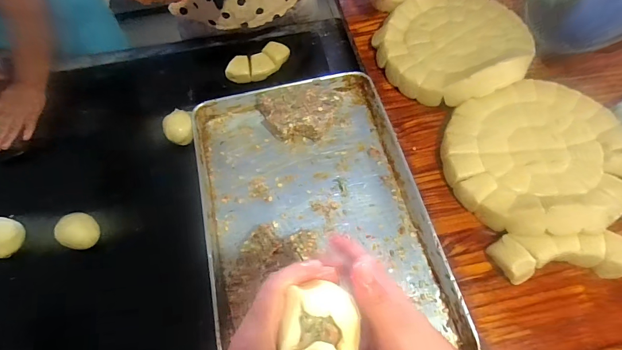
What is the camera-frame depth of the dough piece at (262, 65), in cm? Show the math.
Edge pixels: (261, 52), (261, 80)
True span parallel to the image plane ~ 6.9 cm
Span in the image = 80 - 52 = 28 px
Focal length ~ 340 px
Distance from the camera = focal length * true span / span in the image = 340 * 6.9 / 28 = 83.8 cm
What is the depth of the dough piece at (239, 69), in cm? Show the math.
Edge pixels: (238, 55), (238, 83)
True span parallel to the image plane ~ 6.9 cm
Span in the image = 83 - 55 = 28 px
Distance from the camera = focal length * true span / span in the image = 340 * 6.9 / 28 = 83.8 cm
